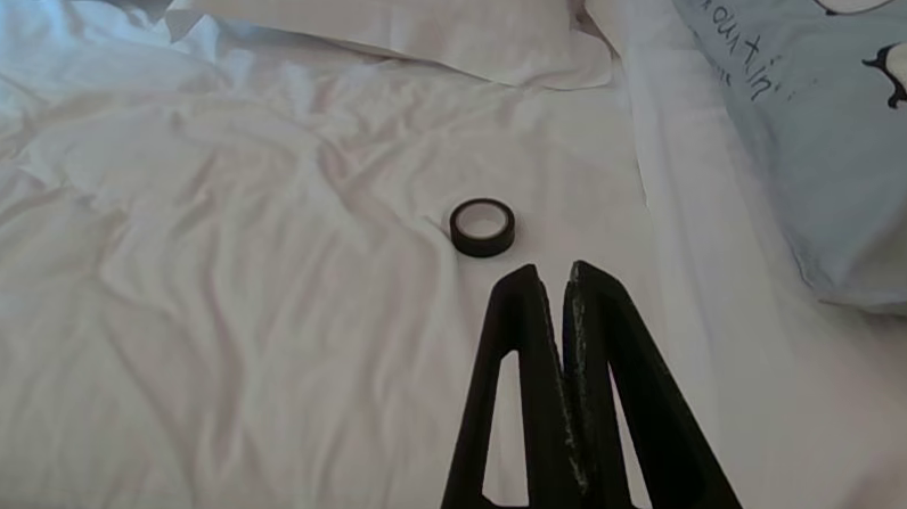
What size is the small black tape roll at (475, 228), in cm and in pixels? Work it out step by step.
True span: about 5.5 cm
Endpoints: (449, 228), (515, 228)
Apparent span = 515 - 449 = 66 px
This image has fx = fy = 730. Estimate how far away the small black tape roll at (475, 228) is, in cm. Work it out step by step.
Depth = focal length * true span / apparent span = 730 * 5.5 / 66 = 60.8 cm
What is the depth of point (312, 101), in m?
0.762
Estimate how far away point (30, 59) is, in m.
0.803
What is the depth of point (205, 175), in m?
0.661
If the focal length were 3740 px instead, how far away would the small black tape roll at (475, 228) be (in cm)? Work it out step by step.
Depth = focal length * true span / apparent span = 3740 * 5.5 / 66 = 311.7 cm
